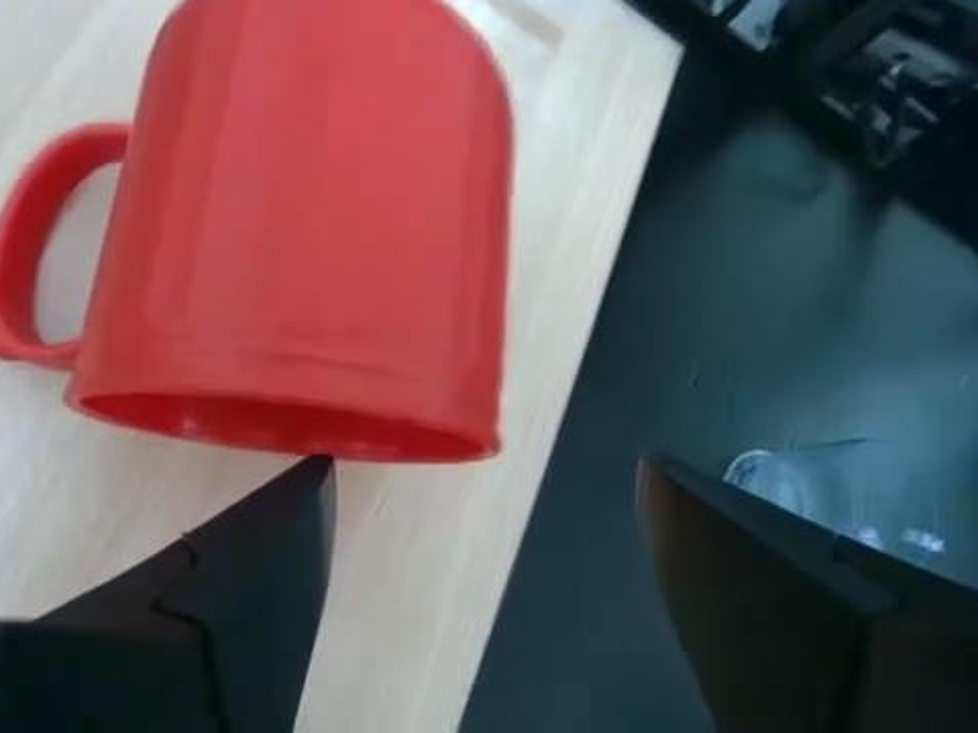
> If the red mug at [292, 328] slid steadily rightward across the picture while the handle at [88, 149] stayed put, would their side-to-side gap shrink at first?
no
> If the handle at [88, 149] and the red mug at [292, 328] swapped places, on which side of the handle at [88, 149] would the red mug at [292, 328] then be in the image, left or right?
left
